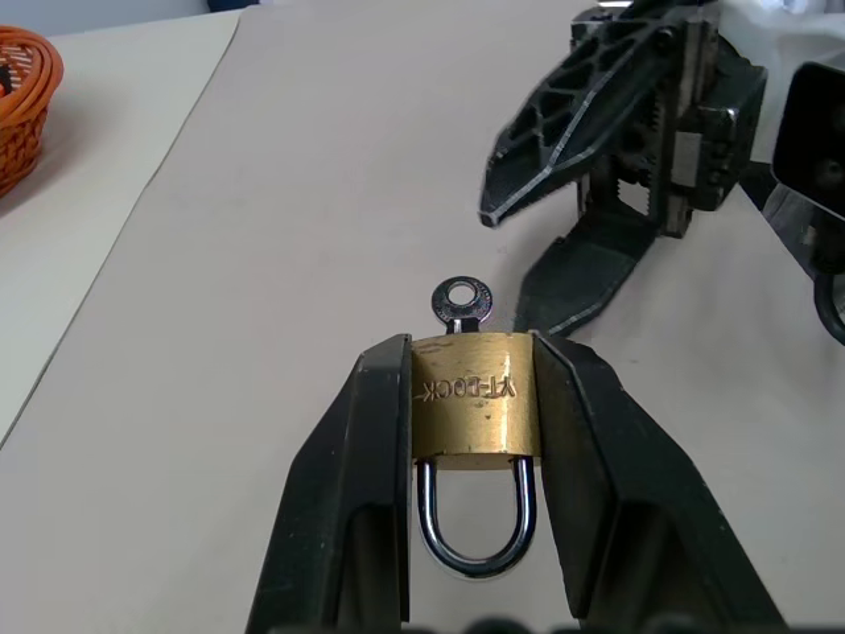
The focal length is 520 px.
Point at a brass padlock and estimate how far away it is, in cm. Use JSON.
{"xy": [473, 395], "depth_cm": 8.9}
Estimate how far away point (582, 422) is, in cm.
6.8
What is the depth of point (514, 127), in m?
0.127
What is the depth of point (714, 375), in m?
0.205
